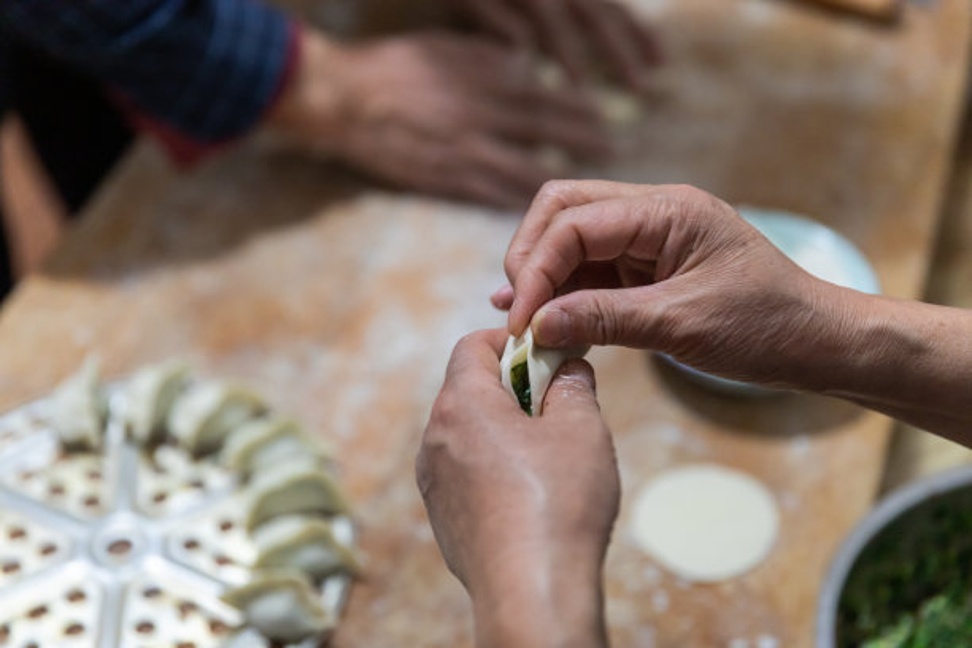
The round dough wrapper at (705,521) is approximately eight centimetres in width.
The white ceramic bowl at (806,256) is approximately twelve centimetres in width.
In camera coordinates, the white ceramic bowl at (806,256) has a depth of eighty-six centimetres.
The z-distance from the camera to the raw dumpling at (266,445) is seventy-eight centimetres.
